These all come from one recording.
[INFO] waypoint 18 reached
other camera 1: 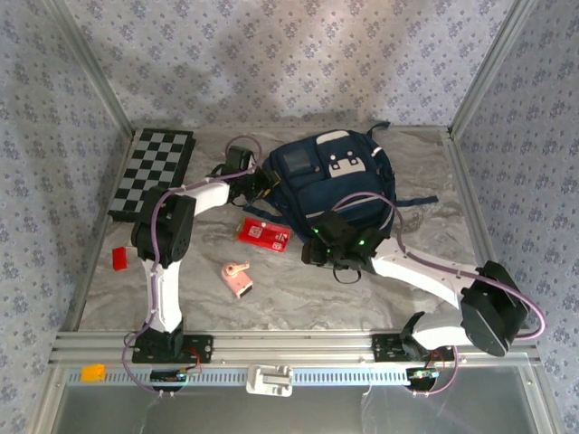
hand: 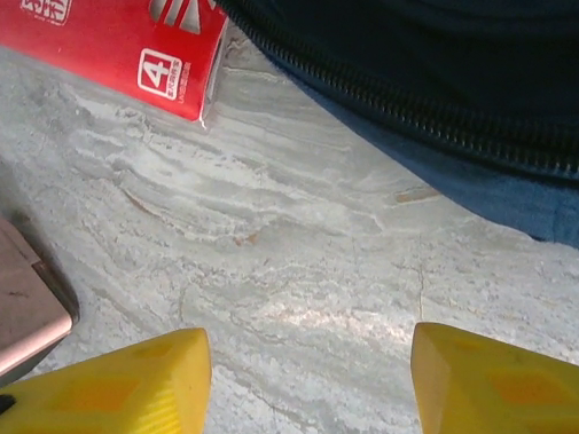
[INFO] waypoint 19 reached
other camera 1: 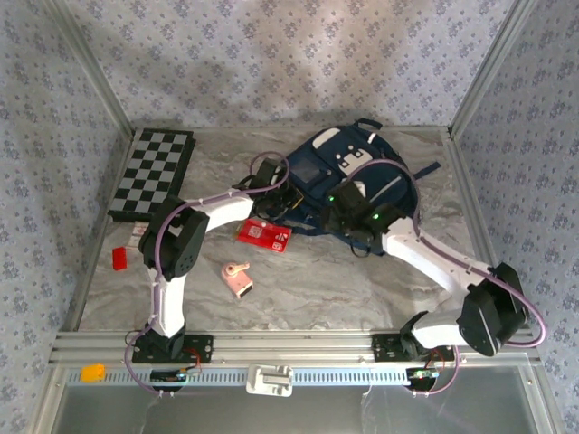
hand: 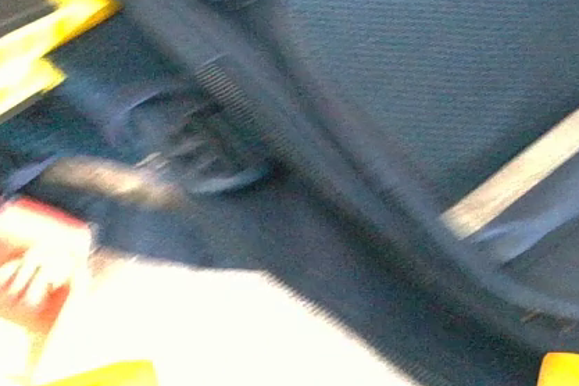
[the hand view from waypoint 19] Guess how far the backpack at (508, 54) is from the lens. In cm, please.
16.5
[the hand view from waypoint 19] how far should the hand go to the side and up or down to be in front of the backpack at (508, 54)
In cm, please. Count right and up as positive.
4.9, 3.5
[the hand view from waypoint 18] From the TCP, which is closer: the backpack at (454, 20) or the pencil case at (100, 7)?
backpack
